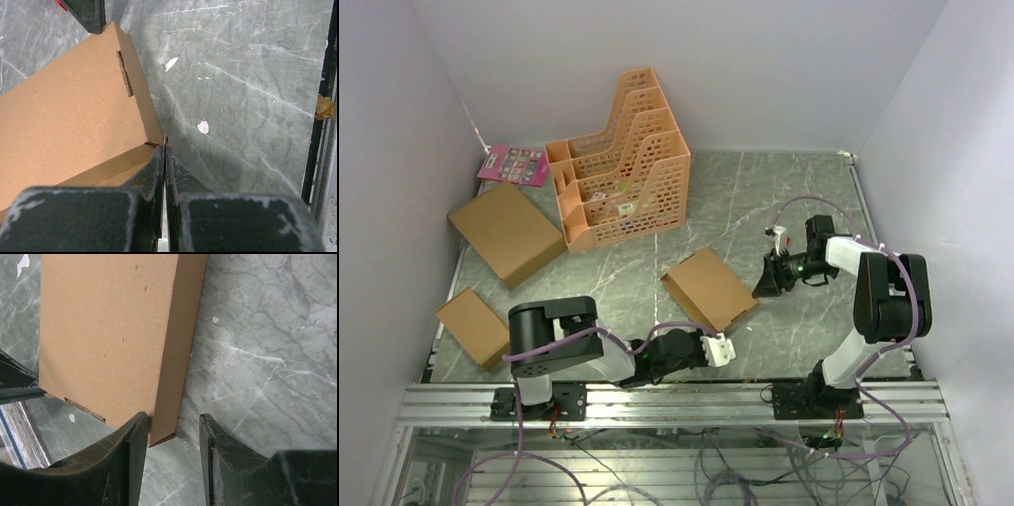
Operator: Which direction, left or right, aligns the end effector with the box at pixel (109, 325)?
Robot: left
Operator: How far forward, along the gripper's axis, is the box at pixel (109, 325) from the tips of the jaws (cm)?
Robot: Approx. 4.8 cm.
